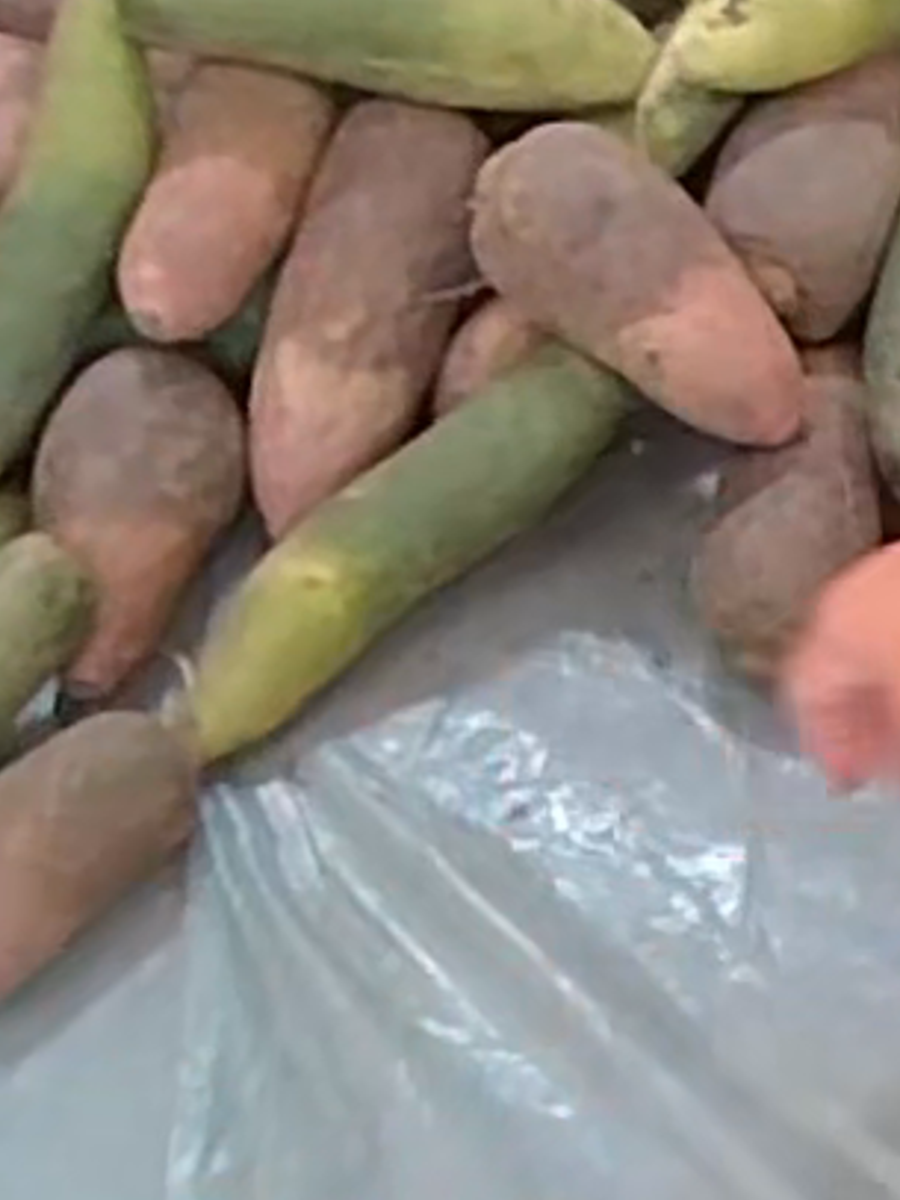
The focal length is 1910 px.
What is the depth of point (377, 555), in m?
0.715
